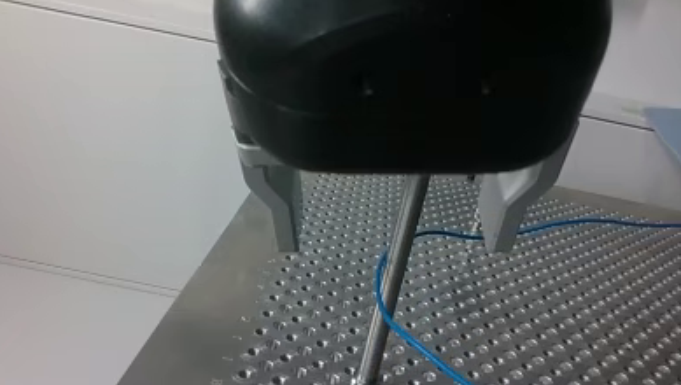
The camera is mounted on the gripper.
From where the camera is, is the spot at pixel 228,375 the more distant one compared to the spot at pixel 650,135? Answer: no
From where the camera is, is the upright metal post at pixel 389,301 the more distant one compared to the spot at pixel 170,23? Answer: no
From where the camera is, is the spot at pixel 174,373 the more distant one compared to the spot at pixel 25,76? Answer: no
